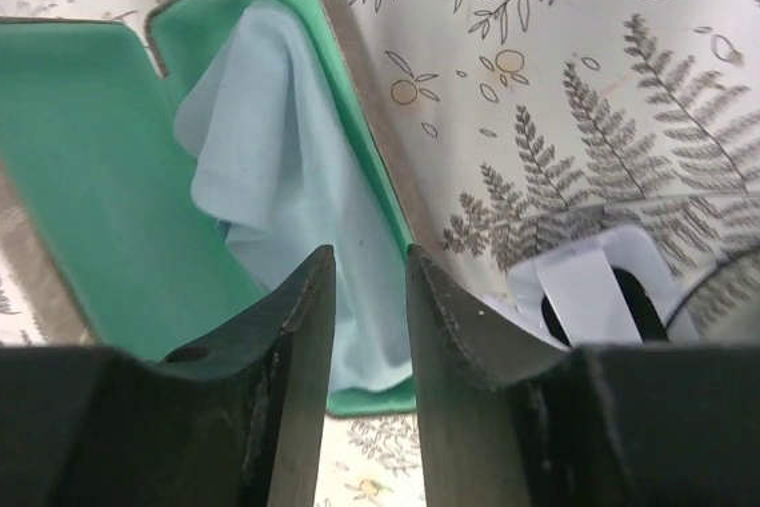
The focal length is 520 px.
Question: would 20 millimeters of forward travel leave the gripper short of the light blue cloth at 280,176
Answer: Yes.

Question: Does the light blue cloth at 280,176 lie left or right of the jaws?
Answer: For alignment with the light blue cloth at 280,176, the direction of travel is left.

